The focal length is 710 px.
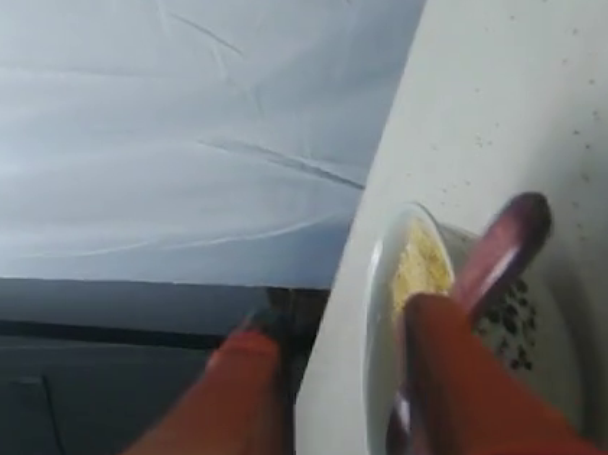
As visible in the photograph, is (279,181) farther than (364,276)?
Yes

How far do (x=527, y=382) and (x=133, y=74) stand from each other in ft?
1.610

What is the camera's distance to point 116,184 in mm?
717

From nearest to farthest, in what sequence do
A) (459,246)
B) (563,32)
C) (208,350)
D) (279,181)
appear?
(459,246) → (563,32) → (279,181) → (208,350)

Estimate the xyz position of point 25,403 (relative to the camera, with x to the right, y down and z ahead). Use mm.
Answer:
(-539, 339, 1461)

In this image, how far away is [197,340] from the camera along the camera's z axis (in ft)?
2.991

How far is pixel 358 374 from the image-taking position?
55.0cm

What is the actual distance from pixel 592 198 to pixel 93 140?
53.2 centimetres

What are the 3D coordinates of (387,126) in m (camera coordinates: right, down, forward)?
(0.059, -0.071, 0.492)

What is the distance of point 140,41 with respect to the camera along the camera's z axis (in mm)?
589

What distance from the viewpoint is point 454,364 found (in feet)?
0.311

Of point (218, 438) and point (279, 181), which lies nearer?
point (218, 438)

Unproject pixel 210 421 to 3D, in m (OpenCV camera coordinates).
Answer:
(-0.011, 0.022, 0.085)

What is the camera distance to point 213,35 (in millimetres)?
589

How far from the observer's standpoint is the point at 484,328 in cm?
20.9

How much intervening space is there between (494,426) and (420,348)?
2.5 cm

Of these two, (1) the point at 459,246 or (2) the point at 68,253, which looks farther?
(2) the point at 68,253

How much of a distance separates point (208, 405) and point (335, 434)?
1.820ft

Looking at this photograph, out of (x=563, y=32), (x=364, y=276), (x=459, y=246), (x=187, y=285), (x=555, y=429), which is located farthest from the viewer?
(x=187, y=285)

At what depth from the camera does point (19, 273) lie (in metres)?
0.803

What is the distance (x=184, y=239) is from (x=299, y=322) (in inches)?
8.88

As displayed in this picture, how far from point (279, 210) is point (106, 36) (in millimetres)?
264

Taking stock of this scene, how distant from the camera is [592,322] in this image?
0.235m
